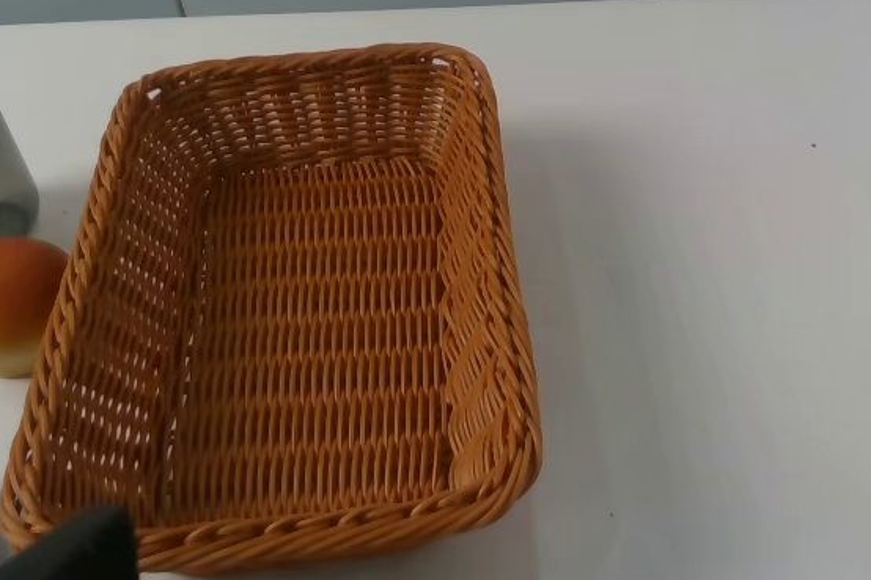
Prompt: Please say if the fruit at pixel (10,302) is on the left or right of the tool.
Response: left

Prompt: Give the depth of the fruit at pixel (10,302) relative to the camera.
Response: 443 millimetres

